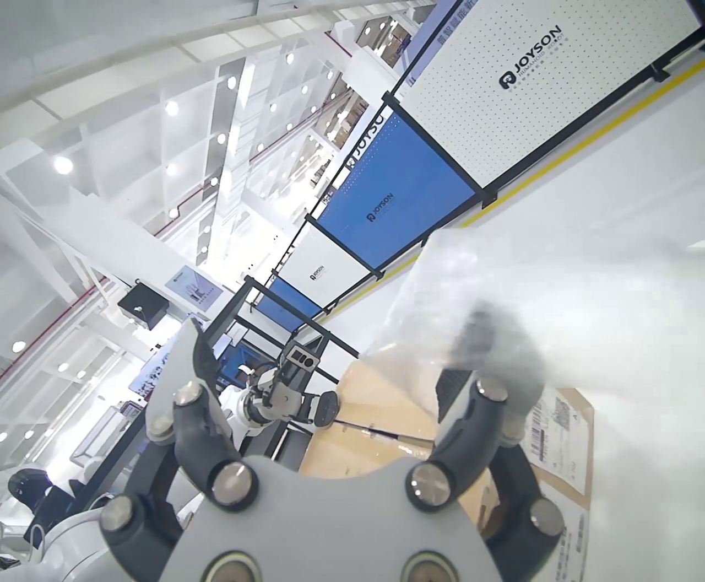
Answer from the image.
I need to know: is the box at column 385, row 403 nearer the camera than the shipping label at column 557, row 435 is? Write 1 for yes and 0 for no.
0
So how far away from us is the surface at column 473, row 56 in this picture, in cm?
149.0
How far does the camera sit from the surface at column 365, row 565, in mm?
49
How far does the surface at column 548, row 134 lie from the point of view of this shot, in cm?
165.0
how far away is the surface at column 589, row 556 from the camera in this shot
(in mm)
208
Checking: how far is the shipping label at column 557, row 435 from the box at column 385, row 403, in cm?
17.9
